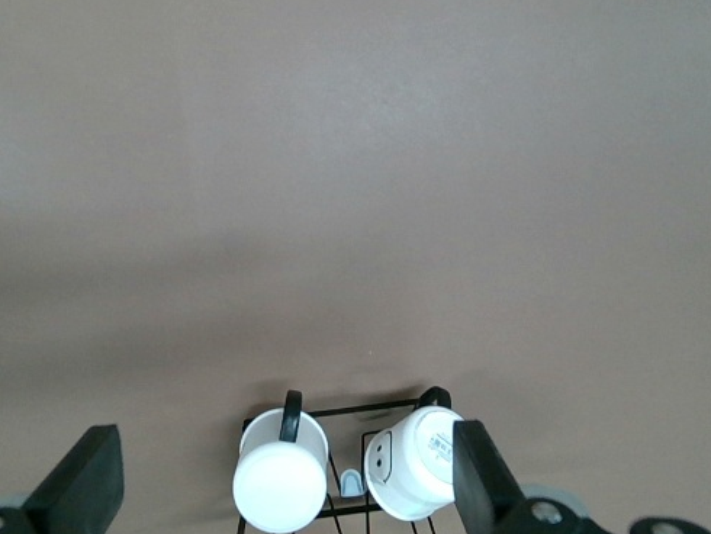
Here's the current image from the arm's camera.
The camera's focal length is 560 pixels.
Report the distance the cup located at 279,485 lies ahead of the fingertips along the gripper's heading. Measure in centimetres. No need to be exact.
32 cm more.
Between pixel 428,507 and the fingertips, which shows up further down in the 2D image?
In the 2D image, pixel 428,507 appears further down.
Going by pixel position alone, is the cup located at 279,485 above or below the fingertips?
The cup located at 279,485 appears below the fingertips in the photo.
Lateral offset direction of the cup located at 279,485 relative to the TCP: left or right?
Should be left.
